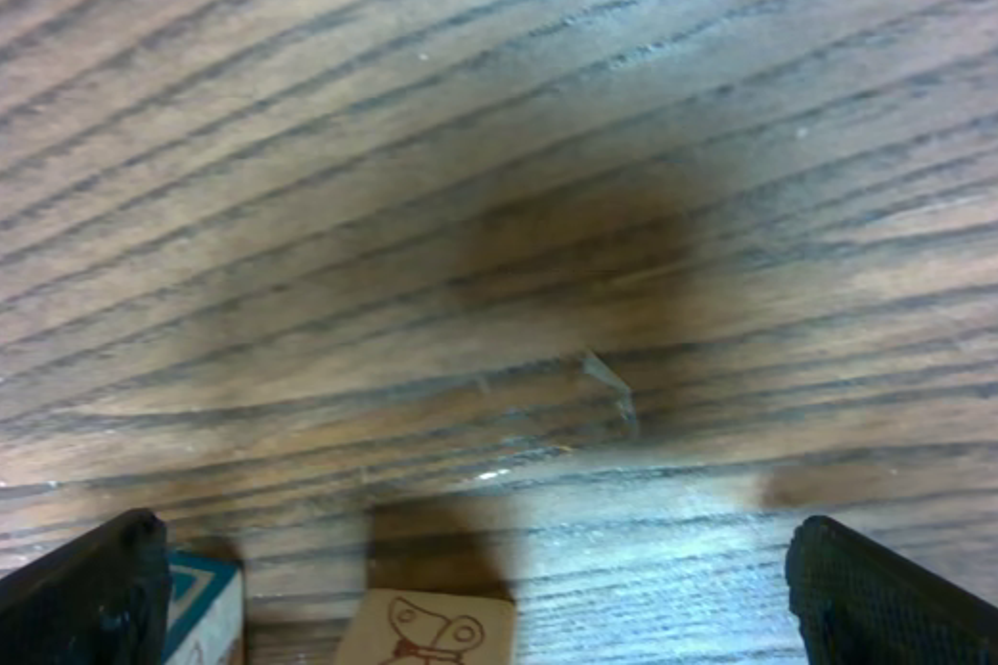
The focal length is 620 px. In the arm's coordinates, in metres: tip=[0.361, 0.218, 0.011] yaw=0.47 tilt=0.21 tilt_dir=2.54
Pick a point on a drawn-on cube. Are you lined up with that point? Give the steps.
Drawn-on cube: at (428, 631)
Going straight down, the gripper lands at: (502, 487)
Gap right in the image ≈ -0.012 m
Gap up in the image ≈ -0.024 m
Image right, in the arm's axes = (cos(yaw), sin(yaw)) = (cos(0.47), sin(0.47)) = (0.892, 0.453)
Image up, in the arm's axes = (-sin(yaw), cos(yaw)) = (-0.453, 0.892)
Move = gap right × image right + gap up × image up = -0.012 × (0.892, 0.453) + (-0.024) × (-0.453, 0.892) = (0.000, -0.027) m
New position = tip + move = (0.361, 0.218) + (0.000, -0.027) = (0.361, 0.191) m
Length of the move = √(0.000² + (-0.027)²) = 0.027 m
Lined up (within 0.02 m)? 0.027 ≥ 0.02, so no
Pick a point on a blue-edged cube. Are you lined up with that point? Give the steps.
Blue-edged cube: at (204, 598)
Going straight down, the gripper lands at: (502, 487)
Gap right in the image ≈ -0.053 m
Gap up in the image ≈ -0.020 m
Image right, in the arm's axes = (cos(yaw), sin(yaw)) = (cos(0.47), sin(0.47)) = (0.892, 0.453)
Image up, in the arm's axes = (-sin(yaw), cos(yaw)) = (-0.453, 0.892)
Move = gap right × image right + gap up × image up = -0.053 × (0.892, 0.453) + (-0.020) × (-0.453, 0.892) = (-0.038, -0.042) m
New position = tip + move = (0.361, 0.218) + (-0.038, -0.042) = (0.323, 0.176) m
Length of the move = √((-0.038)² + (-0.042)²) = 0.057 m
Lined up (within 0.02 m)? 0.057 ≥ 0.02, so no
